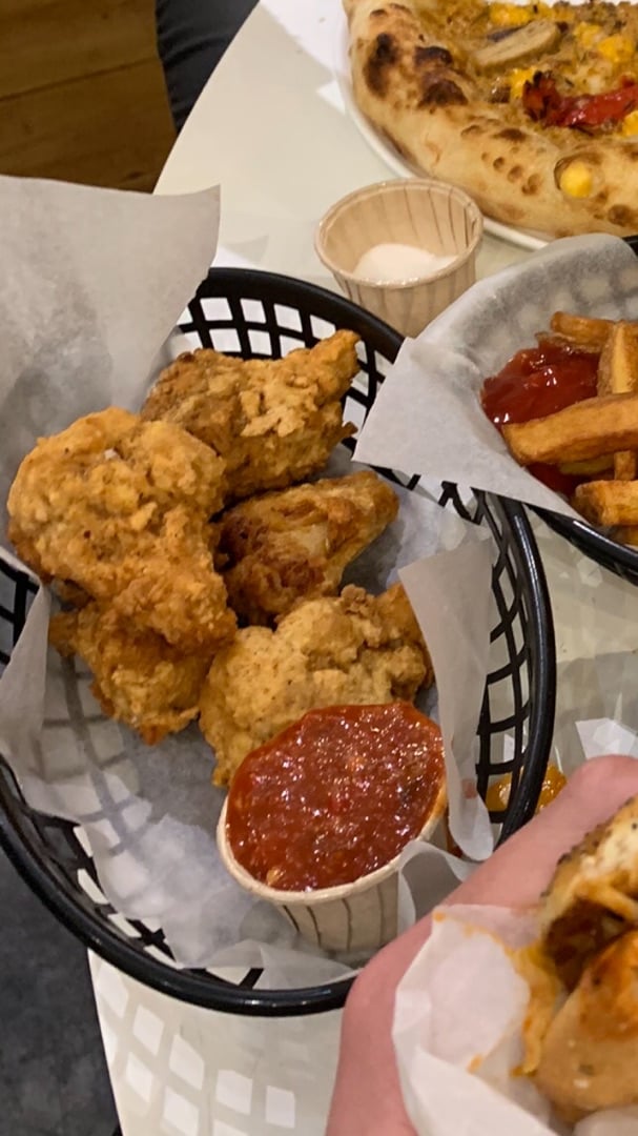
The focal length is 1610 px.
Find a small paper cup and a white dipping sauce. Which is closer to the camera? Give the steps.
Small paper cup: pixel (342, 903), depth ≈ 44.6 cm
White dipping sauce: pixel (398, 264), depth ≈ 60.7 cm
Compare the depths: 44.6 < 60.7
Closer to the camera: small paper cup
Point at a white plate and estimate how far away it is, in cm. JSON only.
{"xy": [395, 157], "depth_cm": 69.3}
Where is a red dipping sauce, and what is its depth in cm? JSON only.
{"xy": [335, 795], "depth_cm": 46.5}
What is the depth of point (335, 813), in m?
0.461
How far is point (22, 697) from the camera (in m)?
0.501
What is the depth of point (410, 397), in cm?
50.9
